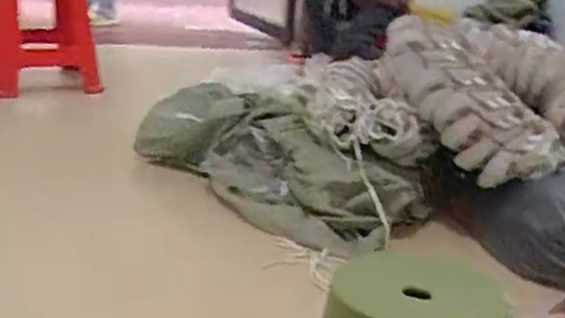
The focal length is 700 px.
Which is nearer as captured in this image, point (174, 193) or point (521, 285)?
point (521, 285)

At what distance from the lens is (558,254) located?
158.1 centimetres

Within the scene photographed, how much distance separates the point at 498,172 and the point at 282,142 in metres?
0.534

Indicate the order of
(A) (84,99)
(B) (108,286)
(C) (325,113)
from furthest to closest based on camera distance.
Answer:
(A) (84,99) → (C) (325,113) → (B) (108,286)

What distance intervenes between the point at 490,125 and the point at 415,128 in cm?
19.0

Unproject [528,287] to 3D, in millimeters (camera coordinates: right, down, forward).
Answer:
(549, 286, 1554)

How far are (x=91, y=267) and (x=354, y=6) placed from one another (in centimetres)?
143.7

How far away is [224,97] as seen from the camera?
6.726ft

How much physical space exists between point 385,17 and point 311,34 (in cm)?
30.0

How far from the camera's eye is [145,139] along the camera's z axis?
1.932m

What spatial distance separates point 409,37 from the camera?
65.23 inches

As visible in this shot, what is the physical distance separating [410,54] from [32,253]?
3.283 feet

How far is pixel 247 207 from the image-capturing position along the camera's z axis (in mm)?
1730

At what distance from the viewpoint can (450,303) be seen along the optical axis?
5.063 feet

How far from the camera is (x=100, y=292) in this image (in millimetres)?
1525

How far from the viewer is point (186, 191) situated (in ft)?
5.993

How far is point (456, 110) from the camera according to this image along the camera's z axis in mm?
1563

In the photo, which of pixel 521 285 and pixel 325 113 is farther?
pixel 325 113

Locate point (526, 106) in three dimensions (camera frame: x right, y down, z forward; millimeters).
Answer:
(572, -122, 1638)

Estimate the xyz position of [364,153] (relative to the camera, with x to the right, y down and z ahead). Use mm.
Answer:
(205, -13, 1737)

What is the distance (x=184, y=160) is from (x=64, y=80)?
978mm

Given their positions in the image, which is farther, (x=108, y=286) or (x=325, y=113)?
(x=325, y=113)

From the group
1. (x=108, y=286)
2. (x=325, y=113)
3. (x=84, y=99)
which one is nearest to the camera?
(x=108, y=286)
